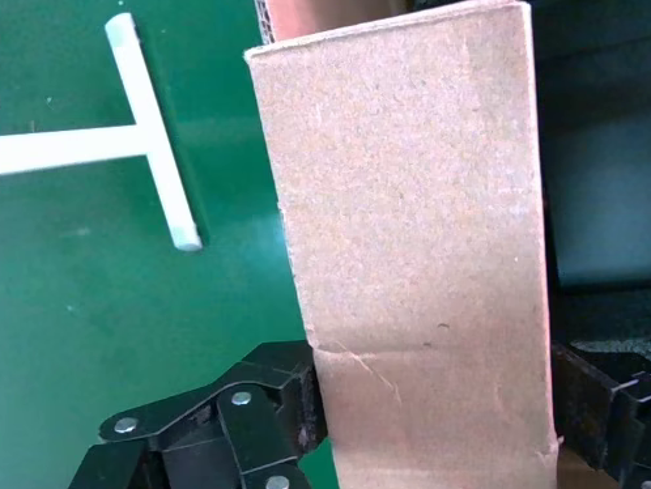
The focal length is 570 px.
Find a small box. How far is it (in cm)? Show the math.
Position in the image: (422, 285)
Edge pixels: (305, 326), (545, 275)
Size in pixels = √((545 − 305)² + (326 − 275)²) = 245 px
True size ≈ 5.6 cm
Distance from the camera = focal length × true size ÷ size in pixels = 570 × 5.6 ÷ 245 = 13.0 cm
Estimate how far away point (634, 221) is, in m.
0.410
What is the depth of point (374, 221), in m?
0.123
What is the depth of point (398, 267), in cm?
12.5
